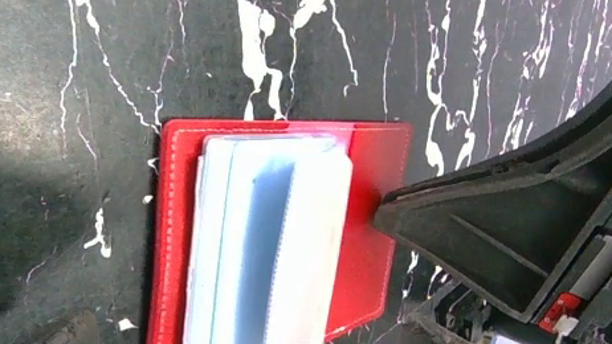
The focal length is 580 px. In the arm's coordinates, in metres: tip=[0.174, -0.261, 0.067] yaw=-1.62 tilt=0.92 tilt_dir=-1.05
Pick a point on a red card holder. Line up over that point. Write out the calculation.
Red card holder: pixel (379, 139)
Going straight down, the gripper lands at: (123, 256)
Error right in the image ≈ 0.135 m
Error up in the image ≈ 0.014 m
Image right, in the arm's axes = (cos(yaw), sin(yaw)) = (cos(-1.62), sin(-1.62)) = (-0.049, -0.999)
Image up, in the arm's axes = (-sin(yaw), cos(yaw)) = (0.999, -0.049)
Move = error right · image right + error up · image up = 0.135 · (-0.049, -0.999) + 0.014 · (0.999, -0.049) = (0.007, -0.136) m
Target = tip + move = (0.174, -0.261) + (0.007, -0.136) = (0.181, -0.397) m
Length of the move = √(0.007² + (-0.136)²) = 0.136 m
Lined up before the move (within 0.02 m)? 0.136 ≥ 0.02, so no
